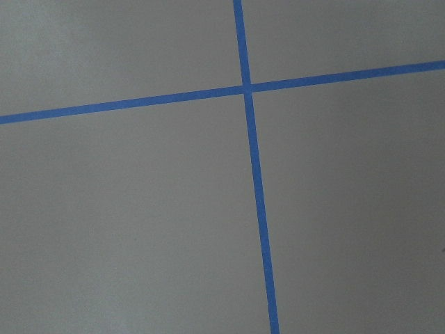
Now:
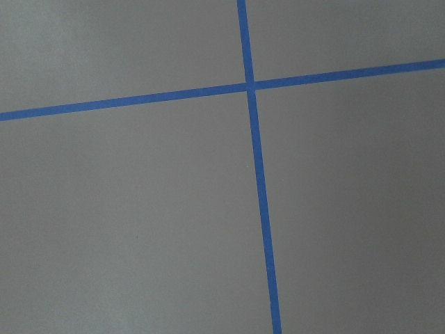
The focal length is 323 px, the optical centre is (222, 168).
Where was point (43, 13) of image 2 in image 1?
[41, 17]
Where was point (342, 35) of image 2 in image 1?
[338, 38]
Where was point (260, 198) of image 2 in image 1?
[257, 200]
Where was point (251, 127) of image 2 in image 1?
[248, 129]
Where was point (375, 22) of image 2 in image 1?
[371, 25]
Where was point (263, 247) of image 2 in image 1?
[260, 248]
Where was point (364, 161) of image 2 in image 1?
[360, 162]
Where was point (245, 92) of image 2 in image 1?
[241, 95]
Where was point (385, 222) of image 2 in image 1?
[382, 223]
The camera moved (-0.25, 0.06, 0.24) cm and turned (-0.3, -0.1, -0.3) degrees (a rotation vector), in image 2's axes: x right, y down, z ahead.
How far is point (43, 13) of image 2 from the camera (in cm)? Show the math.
In image 1: (41, 17)
Lens distortion: small
Corrected for the turn = (41, 17) rotated by (0.3, 0.1, 0.3) degrees = (42, 14)
Shift in x = 42 - 43 = -1 px, too small to triangulate
Depth ≈ 39.7 cm
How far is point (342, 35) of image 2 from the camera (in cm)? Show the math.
In image 1: (338, 38)
Lens distortion: small
Corrected for the turn = (338, 38) rotated by (0.3, 0.1, 0.3) degrees = (340, 37)
Shift in x = 340 - 342 = -2 px, too small to triangulate
Depth ≈ 37.7 cm
